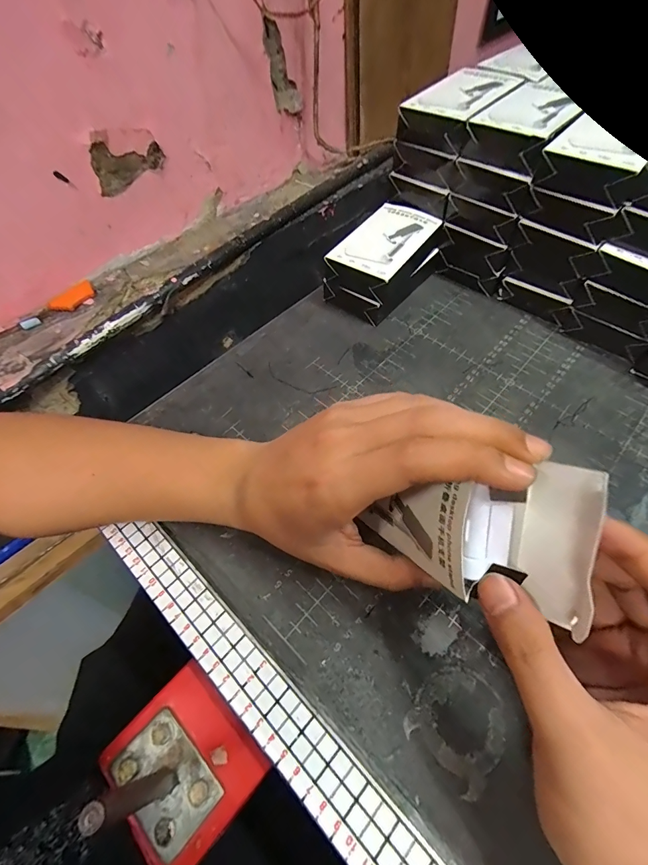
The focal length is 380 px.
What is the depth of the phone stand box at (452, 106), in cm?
36.6
